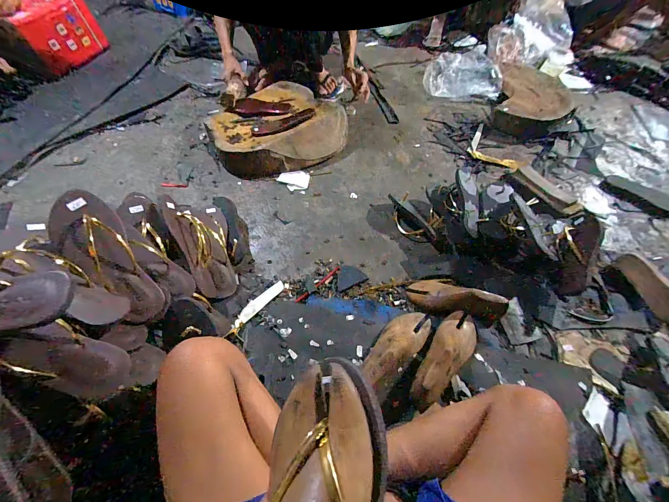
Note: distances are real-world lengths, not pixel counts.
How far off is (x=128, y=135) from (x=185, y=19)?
832 mm

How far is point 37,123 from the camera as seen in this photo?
1115 millimetres

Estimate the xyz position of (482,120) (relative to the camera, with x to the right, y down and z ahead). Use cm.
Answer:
(58.8, -51.9, 117.3)

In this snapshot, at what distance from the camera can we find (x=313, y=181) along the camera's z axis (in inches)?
38.35

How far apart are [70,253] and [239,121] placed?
2.523 feet

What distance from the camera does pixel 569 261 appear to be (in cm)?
72.7

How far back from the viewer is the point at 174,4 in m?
1.531

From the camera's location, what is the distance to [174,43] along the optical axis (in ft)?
4.639

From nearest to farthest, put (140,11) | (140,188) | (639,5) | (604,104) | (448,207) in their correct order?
(448,207) → (140,188) → (604,104) → (639,5) → (140,11)

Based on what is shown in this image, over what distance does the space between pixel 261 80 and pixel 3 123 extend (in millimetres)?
967

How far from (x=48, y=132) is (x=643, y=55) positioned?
7.823 ft

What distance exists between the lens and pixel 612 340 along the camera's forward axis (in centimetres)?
69.0

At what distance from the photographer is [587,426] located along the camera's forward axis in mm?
599

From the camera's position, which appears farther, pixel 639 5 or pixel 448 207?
pixel 639 5

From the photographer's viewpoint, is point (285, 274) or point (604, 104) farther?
point (604, 104)

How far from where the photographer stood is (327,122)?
999mm

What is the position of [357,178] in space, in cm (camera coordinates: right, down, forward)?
(7.7, -24.3, 98.8)

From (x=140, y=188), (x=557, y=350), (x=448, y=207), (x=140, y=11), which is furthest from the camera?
(x=140, y=11)

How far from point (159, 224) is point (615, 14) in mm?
2060

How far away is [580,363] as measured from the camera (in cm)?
66.5

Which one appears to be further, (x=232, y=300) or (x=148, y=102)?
(x=148, y=102)

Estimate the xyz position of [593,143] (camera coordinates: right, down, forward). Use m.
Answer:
(0.959, -0.399, 1.092)

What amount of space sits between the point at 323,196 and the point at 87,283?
63.2 centimetres
